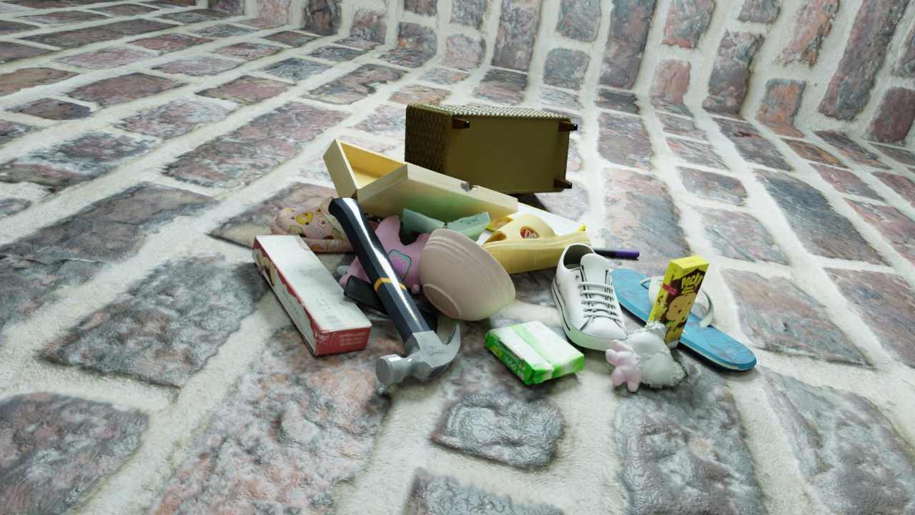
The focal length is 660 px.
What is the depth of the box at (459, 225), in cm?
106.2
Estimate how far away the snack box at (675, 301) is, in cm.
94.5
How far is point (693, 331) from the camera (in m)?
1.014
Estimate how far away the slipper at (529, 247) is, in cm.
111.0
